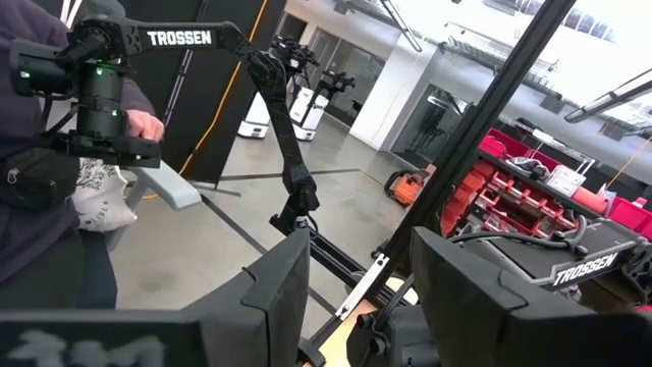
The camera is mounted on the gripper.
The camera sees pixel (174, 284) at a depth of 1.68 meters.
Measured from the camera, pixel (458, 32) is 4.59 meters away.
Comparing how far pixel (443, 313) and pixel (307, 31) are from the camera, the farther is pixel (307, 31).
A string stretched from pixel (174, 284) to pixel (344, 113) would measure 4.48 meters.
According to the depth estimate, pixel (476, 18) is 4.11 meters from the camera.
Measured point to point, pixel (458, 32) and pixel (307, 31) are 2.35 meters apart.
